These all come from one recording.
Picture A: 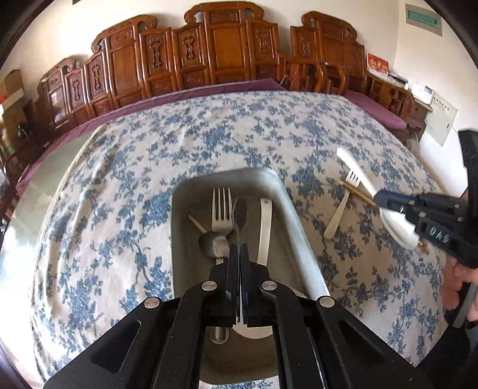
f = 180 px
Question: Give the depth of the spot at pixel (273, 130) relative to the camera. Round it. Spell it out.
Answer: thirty-eight centimetres

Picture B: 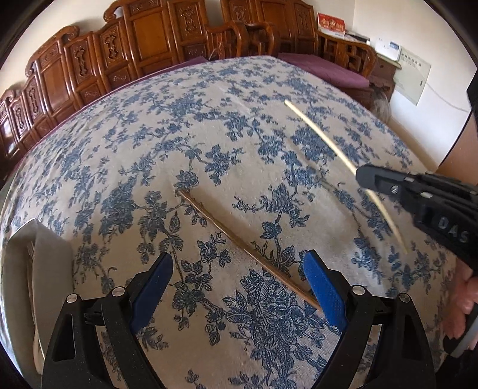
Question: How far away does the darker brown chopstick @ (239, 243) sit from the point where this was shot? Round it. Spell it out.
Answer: fourteen centimetres

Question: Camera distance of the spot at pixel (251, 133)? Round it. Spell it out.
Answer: twenty-one centimetres

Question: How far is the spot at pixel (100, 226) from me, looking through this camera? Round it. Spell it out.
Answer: fifteen centimetres

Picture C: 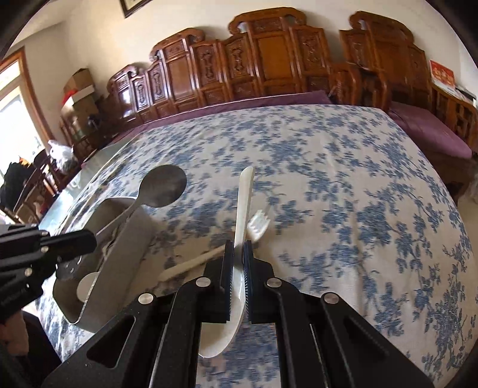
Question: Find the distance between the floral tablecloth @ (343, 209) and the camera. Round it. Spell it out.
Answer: twenty-one centimetres

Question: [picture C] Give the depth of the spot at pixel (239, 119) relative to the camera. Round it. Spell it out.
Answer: fifty centimetres

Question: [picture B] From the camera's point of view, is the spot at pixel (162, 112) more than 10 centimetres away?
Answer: yes

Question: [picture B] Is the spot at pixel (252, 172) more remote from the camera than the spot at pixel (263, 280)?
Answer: yes

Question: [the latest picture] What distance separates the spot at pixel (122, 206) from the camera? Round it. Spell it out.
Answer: twenty-seven centimetres

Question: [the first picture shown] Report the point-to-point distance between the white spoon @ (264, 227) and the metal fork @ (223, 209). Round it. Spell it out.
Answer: six centimetres

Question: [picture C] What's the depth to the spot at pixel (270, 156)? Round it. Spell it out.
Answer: thirty-three centimetres

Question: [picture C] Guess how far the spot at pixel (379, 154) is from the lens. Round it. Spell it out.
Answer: twenty-six centimetres

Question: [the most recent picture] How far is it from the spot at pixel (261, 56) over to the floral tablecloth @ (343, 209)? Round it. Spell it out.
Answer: one hundred seventeen centimetres

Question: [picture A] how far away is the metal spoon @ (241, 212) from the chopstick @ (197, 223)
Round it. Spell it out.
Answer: six centimetres

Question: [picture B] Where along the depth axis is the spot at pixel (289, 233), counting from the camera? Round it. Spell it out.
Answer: fourteen centimetres

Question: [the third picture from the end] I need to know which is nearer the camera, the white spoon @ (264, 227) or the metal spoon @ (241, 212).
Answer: the white spoon

